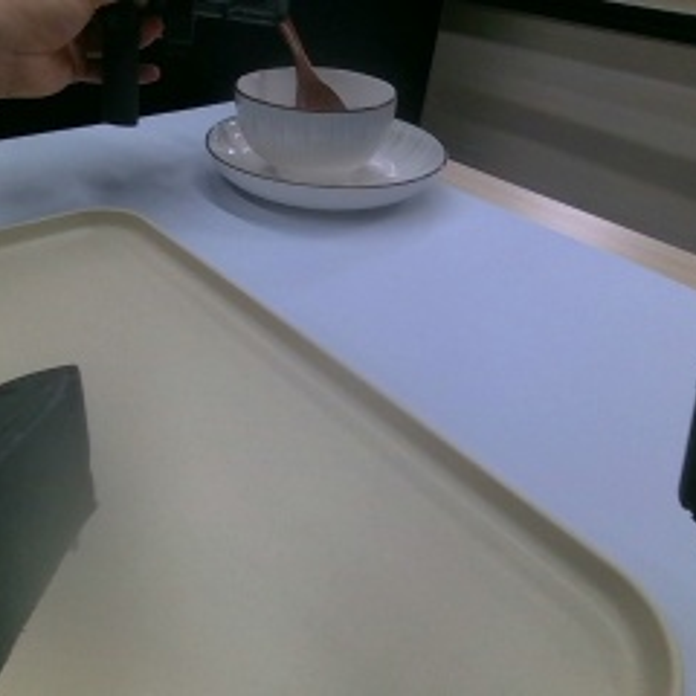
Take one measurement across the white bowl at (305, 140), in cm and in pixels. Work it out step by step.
Physical span ≈ 10.4 cm
Edge pixels: (239, 120), (392, 120)
Apparent span = 392 - 239 = 153 px
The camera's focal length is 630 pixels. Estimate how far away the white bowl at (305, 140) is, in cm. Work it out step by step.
Distance = focal length × physical span / apparent span = 630 × 10.4 / 153 = 42.8 cm
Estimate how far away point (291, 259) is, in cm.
38.3
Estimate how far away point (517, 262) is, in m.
0.397
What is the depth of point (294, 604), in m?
0.196
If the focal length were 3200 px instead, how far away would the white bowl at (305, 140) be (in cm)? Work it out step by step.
Distance = focal length × physical span / apparent span = 3200 × 10.4 / 153 = 217.5 cm
